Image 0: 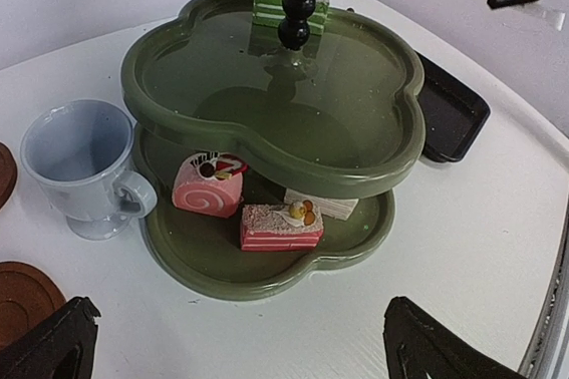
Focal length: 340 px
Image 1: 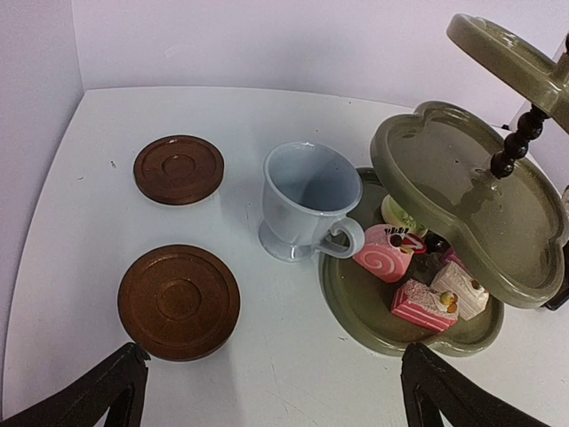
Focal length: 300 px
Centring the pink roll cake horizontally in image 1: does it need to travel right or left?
left
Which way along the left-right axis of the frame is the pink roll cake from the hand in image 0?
left
